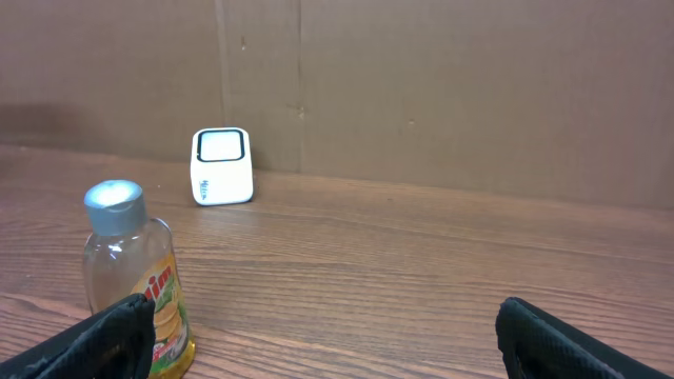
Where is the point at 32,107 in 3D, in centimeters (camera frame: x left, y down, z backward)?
(63.2, -16.8, -70.8)

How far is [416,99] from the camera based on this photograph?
56.6 centimetres

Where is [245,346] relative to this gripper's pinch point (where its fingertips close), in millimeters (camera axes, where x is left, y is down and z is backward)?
(77, 105, -205)

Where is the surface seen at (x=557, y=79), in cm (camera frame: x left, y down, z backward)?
(-34.3, -16.7, -51.8)

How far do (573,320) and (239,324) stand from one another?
1.084ft

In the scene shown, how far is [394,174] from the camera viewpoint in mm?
628

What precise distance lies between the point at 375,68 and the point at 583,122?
1.120 ft

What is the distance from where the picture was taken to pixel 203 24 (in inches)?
22.63

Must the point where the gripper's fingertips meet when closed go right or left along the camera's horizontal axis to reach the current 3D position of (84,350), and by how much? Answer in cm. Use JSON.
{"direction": "left", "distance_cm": 5.1}

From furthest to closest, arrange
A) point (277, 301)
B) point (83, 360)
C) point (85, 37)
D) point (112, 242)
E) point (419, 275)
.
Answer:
point (85, 37) > point (419, 275) > point (277, 301) > point (112, 242) > point (83, 360)

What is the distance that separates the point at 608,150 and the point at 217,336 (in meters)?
0.630

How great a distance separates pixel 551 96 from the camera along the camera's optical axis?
20.83 inches

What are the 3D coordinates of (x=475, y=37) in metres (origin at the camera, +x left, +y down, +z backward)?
(-0.215, -0.229, -0.514)

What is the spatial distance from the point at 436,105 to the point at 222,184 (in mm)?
365

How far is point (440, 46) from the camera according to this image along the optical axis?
0.527m

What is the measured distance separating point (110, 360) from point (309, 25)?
55.8cm

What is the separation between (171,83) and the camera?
0.629 metres

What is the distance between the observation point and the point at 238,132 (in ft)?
1.894

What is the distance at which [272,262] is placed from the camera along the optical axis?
40.8 centimetres

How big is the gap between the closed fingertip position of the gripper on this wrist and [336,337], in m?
0.240

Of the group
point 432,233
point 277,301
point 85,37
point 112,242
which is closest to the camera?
point 112,242

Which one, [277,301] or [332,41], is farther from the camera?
[332,41]

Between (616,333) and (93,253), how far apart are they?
1.485ft

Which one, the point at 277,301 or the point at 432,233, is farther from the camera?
the point at 432,233

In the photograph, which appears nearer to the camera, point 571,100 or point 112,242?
point 112,242

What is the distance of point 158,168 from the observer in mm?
647

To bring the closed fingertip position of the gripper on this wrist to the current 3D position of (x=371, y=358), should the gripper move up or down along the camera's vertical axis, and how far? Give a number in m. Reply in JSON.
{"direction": "down", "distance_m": 0.112}
